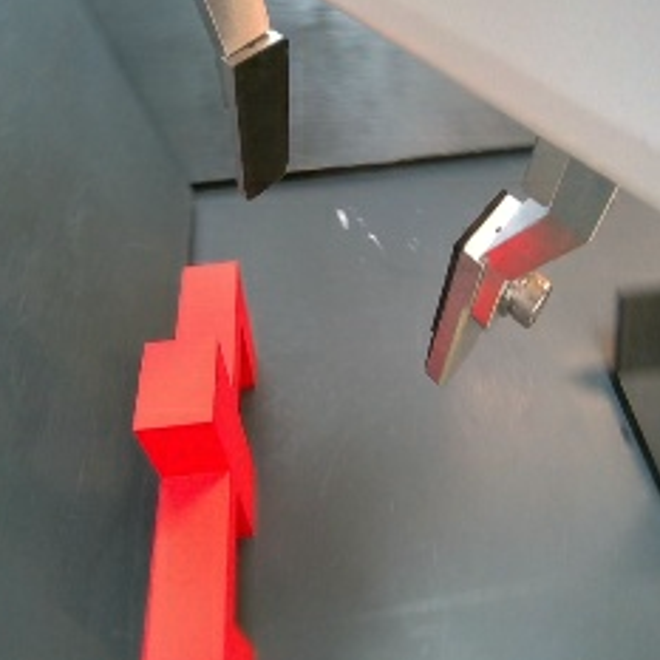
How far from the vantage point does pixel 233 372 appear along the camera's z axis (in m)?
0.213

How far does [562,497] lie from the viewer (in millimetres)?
251

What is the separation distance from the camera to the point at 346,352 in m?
0.297

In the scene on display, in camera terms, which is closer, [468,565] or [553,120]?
[553,120]

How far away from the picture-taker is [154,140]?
350mm

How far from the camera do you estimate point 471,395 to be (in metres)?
0.281

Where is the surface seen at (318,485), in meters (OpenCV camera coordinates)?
(-0.007, 0.068, 0.255)

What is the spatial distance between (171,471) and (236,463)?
3.1cm

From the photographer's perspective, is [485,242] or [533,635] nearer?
[485,242]

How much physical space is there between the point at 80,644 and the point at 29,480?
58 millimetres

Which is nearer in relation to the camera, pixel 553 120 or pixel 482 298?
pixel 553 120

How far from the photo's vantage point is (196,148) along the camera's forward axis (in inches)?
14.36

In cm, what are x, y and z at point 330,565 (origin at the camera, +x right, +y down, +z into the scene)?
(0.0, 9.4, 23.5)

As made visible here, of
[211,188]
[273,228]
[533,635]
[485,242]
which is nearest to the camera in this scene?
[485,242]

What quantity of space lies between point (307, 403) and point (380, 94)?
20.7cm

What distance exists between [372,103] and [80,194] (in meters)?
0.226

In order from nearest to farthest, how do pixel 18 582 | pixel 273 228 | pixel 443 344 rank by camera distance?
pixel 443 344 → pixel 18 582 → pixel 273 228

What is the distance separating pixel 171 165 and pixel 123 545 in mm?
230

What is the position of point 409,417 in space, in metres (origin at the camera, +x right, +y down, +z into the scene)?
(0.049, 0.041, 0.274)

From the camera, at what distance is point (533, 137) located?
0.381 m

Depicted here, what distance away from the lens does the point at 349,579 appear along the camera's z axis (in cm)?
23.1

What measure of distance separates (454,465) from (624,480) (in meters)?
0.096

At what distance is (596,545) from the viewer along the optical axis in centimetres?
23.8
